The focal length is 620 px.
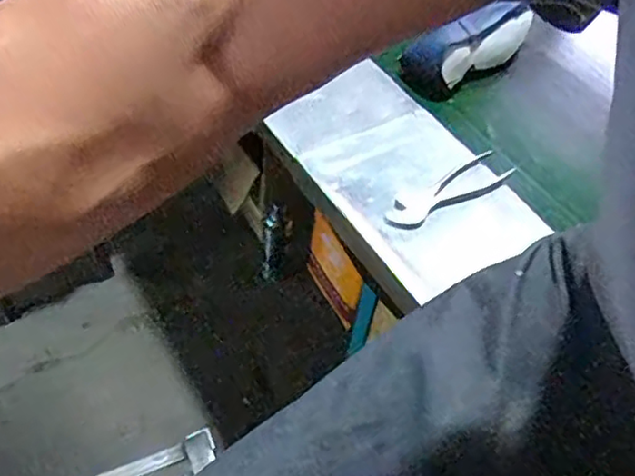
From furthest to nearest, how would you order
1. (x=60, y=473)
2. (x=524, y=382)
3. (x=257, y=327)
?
(x=257, y=327) > (x=60, y=473) > (x=524, y=382)

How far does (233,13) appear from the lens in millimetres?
218

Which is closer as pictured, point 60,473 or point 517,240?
point 517,240

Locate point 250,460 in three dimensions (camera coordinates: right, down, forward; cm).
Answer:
(-5.3, 17.5, 48.6)

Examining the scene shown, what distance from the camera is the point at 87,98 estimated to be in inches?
7.87

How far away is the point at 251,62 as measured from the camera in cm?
22.8

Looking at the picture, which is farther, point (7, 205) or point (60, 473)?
point (60, 473)

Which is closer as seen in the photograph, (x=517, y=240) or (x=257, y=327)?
(x=517, y=240)

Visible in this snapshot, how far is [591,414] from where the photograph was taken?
47.2 centimetres

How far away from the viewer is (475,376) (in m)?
0.49

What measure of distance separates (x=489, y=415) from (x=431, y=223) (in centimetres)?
34.5

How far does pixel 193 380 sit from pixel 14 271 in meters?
1.18

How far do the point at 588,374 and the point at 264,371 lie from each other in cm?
99.0

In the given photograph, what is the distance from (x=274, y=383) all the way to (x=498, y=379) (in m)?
0.97

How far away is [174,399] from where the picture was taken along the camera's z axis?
51.84 inches

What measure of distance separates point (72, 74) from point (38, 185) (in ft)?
0.12

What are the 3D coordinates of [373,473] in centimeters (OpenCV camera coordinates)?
(4.2, 17.8, 46.5)

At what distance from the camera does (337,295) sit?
56.12 inches

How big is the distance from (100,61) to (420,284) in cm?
65.3

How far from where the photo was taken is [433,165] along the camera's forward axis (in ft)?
2.70

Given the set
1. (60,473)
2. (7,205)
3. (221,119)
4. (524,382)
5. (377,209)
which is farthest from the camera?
(60,473)

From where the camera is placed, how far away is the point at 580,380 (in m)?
0.48

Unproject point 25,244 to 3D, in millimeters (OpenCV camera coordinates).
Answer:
(-95, 2, 201)
